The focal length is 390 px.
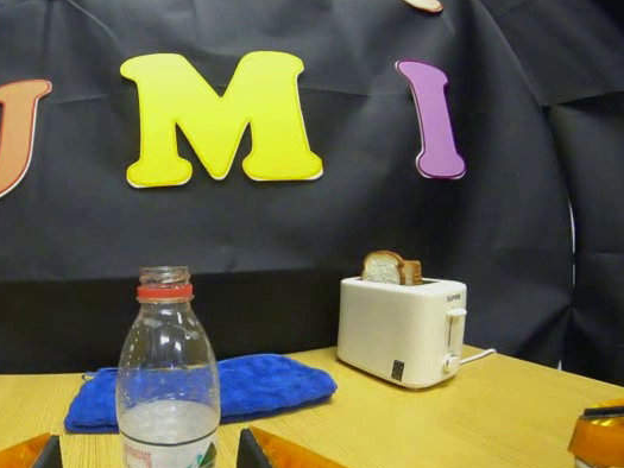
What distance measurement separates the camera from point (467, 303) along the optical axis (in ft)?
2.42

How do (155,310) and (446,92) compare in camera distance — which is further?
(446,92)

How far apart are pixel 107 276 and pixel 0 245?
182 mm

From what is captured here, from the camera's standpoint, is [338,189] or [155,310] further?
[338,189]

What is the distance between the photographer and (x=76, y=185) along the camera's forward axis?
0.49 m

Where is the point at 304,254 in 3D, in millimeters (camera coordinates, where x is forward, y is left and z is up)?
(616, 11, -38)

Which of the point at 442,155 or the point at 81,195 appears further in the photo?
the point at 442,155

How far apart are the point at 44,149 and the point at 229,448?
0.56 metres

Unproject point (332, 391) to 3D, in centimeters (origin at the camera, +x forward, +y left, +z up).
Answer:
(42.6, -3.8, -21.0)

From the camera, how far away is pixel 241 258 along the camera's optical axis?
57.2cm

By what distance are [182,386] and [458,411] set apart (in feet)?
1.28

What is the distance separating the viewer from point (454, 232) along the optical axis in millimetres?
749

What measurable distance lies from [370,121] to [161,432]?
0.67 m

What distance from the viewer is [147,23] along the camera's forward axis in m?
0.57

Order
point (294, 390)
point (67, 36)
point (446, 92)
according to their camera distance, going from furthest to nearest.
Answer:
point (446, 92) > point (67, 36) > point (294, 390)

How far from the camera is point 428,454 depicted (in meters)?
0.31

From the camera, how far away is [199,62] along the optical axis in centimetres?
58.8

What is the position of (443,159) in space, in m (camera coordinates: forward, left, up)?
(0.728, -0.280, 0.170)

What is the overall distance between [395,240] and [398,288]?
20.0cm

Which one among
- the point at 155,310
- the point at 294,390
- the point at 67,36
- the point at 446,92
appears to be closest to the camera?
the point at 155,310

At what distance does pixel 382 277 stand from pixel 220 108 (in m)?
0.40

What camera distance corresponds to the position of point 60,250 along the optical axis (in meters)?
0.46

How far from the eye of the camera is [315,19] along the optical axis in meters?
0.69
